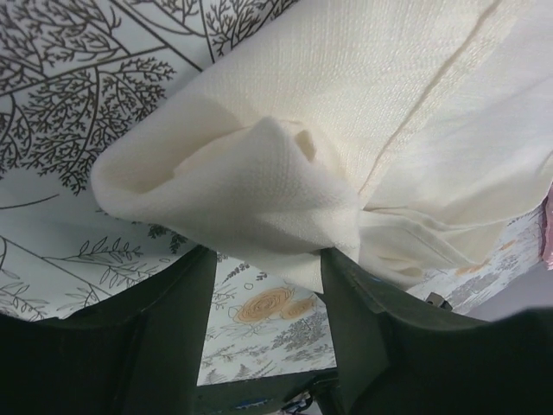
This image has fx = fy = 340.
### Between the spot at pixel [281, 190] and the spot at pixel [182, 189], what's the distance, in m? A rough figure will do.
It comes to 0.03 m.

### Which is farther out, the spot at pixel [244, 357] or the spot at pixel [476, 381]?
I think the spot at pixel [244, 357].

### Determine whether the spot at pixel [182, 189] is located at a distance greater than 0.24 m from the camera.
No.

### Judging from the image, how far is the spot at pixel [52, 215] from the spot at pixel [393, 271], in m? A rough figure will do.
Somewhere around 0.19 m.

